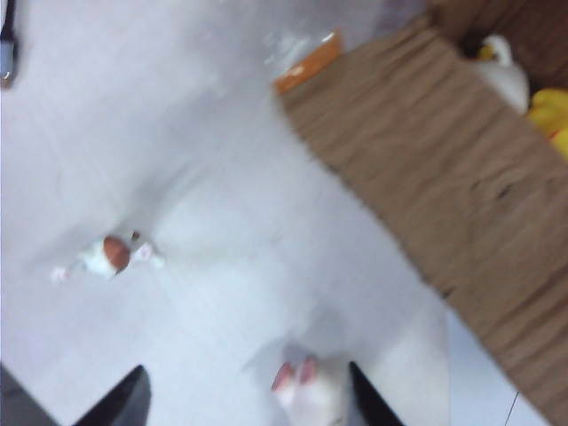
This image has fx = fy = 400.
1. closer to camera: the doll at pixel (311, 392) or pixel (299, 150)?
The doll at pixel (311, 392).
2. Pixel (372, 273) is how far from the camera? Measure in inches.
Approximately 9.6 in.
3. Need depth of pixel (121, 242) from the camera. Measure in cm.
Approximately 18.7 cm.
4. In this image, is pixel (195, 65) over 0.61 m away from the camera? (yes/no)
No.
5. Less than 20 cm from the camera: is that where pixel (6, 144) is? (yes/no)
No.
